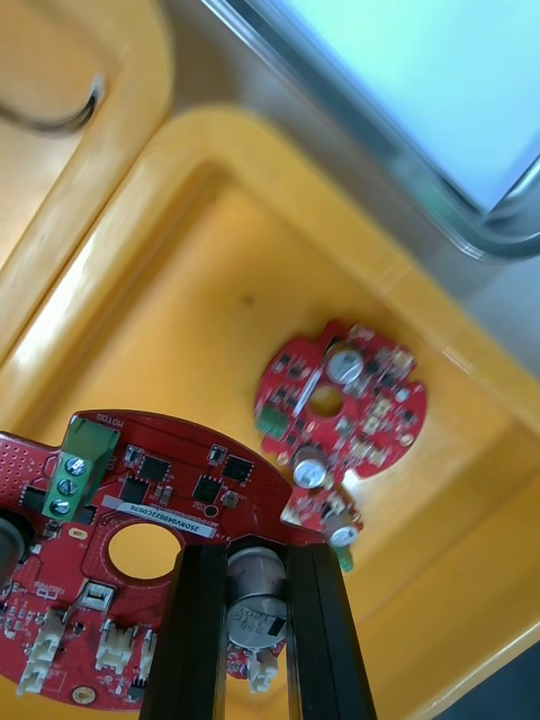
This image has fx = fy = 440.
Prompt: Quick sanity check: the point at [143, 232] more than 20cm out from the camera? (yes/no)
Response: no

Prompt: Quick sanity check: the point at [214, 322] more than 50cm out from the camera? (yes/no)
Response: no

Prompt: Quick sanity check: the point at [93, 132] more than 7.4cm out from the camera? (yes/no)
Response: yes

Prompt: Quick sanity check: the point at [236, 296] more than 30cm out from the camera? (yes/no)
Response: no

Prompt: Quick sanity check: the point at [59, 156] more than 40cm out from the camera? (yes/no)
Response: no

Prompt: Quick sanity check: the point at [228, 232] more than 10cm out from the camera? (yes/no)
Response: yes

